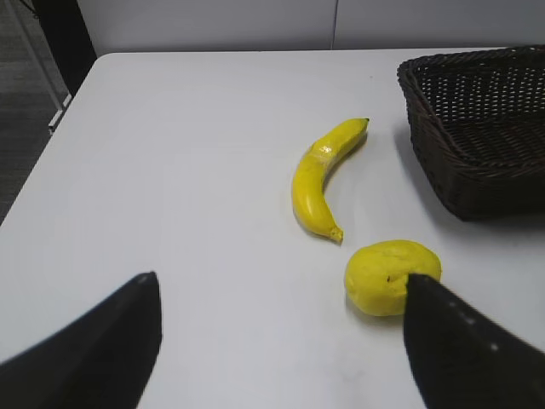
How far is it from the fingertips to the basket located at (476,169)?
A. 10 centimeters
B. 18 centimeters
C. 32 centimeters
D. 59 centimeters
Answer:
C. 32 centimeters
